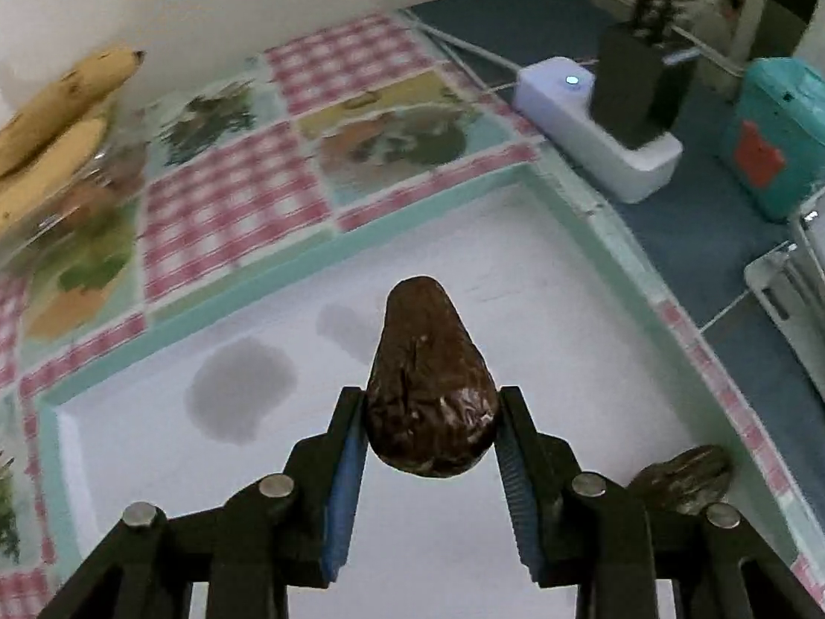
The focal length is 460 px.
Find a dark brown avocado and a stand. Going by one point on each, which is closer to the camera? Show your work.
Dark brown avocado: at (430, 379), depth ~ 10.5 cm
Stand: at (804, 326), depth ~ 19.3 cm
Depths: 10.5 < 19.3
Closer to the camera: dark brown avocado
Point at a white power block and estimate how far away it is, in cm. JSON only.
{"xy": [603, 149], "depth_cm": 24.5}
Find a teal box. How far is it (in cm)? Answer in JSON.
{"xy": [794, 137], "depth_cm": 19.1}
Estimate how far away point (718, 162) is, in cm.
26.6
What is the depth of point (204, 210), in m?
0.265
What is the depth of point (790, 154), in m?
0.200
